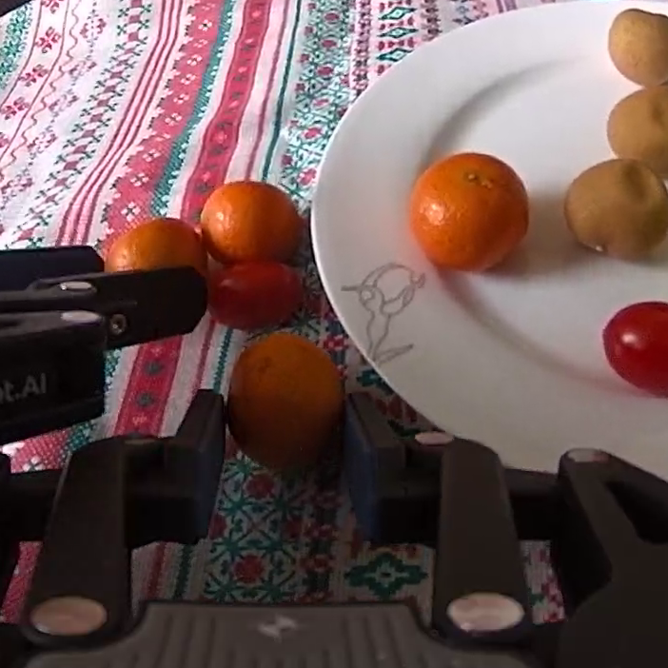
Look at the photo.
Q1. how wide would u say the orange at 467,208 is
A1. 0.031 m

